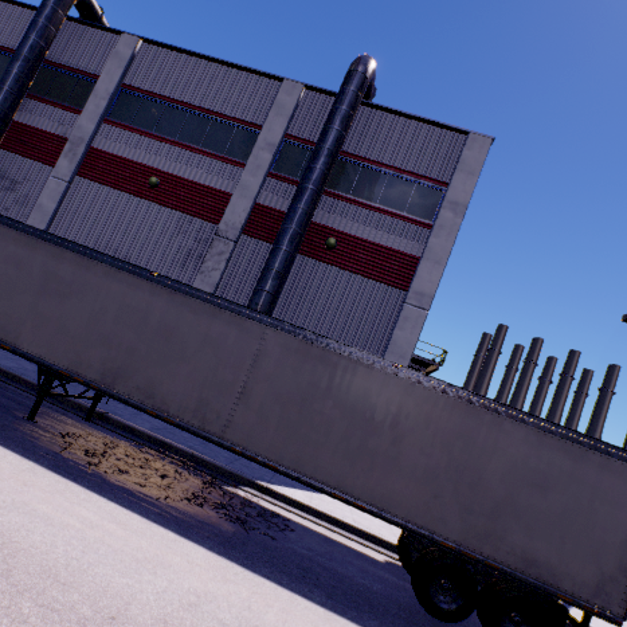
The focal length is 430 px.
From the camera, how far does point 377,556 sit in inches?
386

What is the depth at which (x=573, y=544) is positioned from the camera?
7.57 m

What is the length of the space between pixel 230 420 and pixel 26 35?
19801mm

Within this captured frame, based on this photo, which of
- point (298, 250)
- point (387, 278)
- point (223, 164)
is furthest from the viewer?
point (223, 164)

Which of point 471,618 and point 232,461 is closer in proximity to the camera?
point 471,618

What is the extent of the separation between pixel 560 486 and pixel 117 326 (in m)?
9.20

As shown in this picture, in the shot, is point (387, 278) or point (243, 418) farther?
point (387, 278)

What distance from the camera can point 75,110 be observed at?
1938 centimetres

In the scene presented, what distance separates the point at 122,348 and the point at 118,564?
16.8ft

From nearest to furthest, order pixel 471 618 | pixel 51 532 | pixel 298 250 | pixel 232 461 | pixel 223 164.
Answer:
pixel 51 532 < pixel 471 618 < pixel 232 461 < pixel 298 250 < pixel 223 164

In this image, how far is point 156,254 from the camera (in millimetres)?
17621

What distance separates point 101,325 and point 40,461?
10.5 feet

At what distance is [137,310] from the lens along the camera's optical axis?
9124mm

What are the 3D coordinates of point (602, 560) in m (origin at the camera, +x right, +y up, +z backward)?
(4.94, -4.27, -7.49)

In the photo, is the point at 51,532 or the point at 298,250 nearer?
the point at 51,532

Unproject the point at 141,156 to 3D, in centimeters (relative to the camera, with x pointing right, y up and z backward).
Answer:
(-752, 678, -1873)

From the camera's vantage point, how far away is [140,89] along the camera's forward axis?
19540 millimetres

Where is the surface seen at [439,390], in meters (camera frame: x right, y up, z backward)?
(2.39, -1.49, -8.35)

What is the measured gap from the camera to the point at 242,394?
28.0 feet

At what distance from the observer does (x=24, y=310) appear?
9278mm

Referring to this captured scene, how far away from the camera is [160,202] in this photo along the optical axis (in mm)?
18187

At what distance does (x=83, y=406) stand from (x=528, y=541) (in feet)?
36.5

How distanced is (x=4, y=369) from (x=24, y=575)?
10.3 metres
